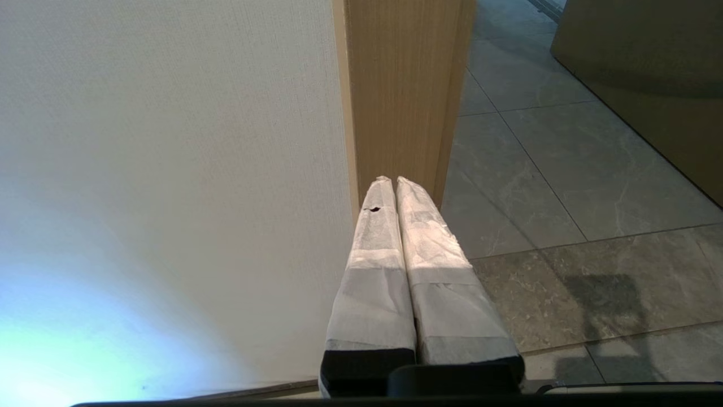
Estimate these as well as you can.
**Question:** Tell me the distance between the camera and pixel (679, 68). No need to be exact.
**Answer:** Estimated at 1.05 m.

**Question:** Say the depth of pixel (360, 125). No need to be exact.
**Answer:** Its depth is about 0.28 m.

**Question:** How far from the camera would you say pixel (545, 52) is? No need to be exact.
**Answer:** The camera is 1.66 m from pixel (545, 52).

**Question:** Tell me: pixel (274, 218) or pixel (321, 141), which is nearer the camera?
**Answer:** Pixel (321, 141) is nearer.

